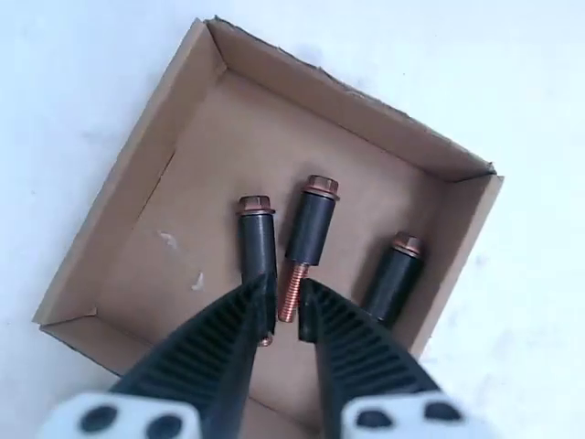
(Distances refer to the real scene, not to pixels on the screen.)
As the crow flies, pixel (x=115, y=320) to pixel (x=427, y=329) is 154 mm.
Checking pixel (x=484, y=380) against pixel (x=163, y=106), the one with less depth is pixel (x=163, y=106).
Pixel (x=484, y=380) lies at a distance from pixel (x=120, y=288) of about 199 mm.
The distance from the camera to pixel (x=427, y=329) is 179 mm.
From the viewpoint of this photo, pixel (x=115, y=320) is 214 mm away.
